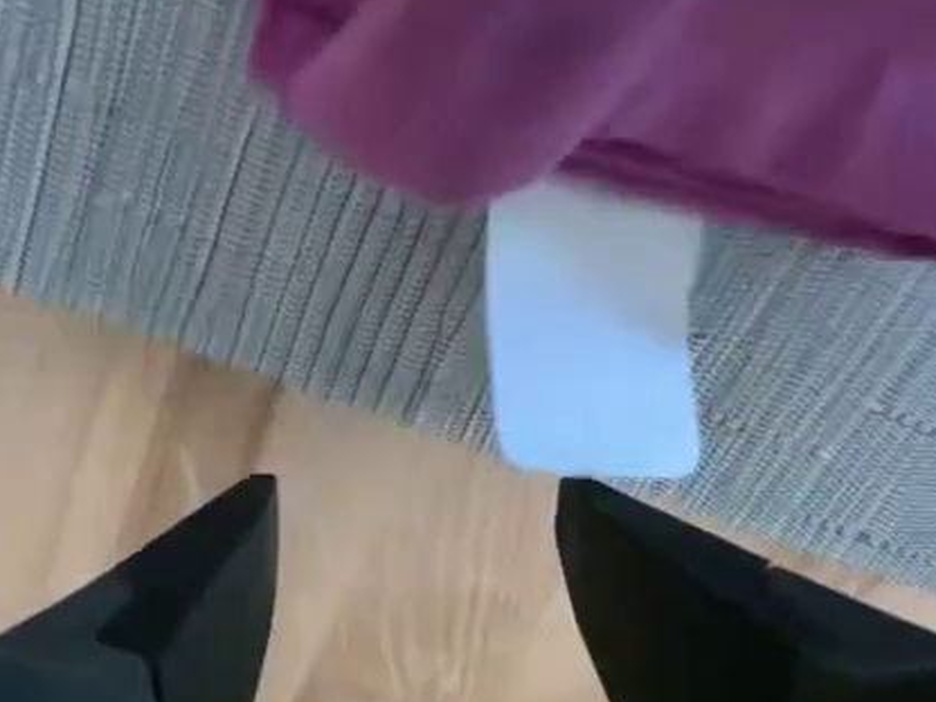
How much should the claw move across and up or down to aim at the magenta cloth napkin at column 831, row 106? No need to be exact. Right by 6 cm and up by 6 cm
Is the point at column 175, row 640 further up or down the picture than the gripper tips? Down
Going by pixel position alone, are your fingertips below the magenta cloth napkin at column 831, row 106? Yes
